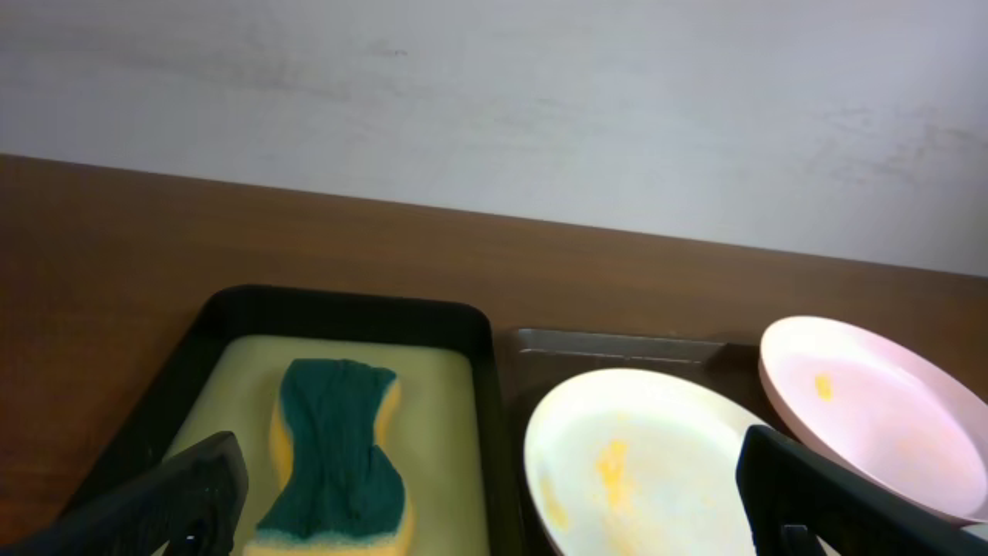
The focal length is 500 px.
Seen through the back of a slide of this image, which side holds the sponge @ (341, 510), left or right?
right
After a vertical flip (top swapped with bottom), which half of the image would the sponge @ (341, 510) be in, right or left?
left
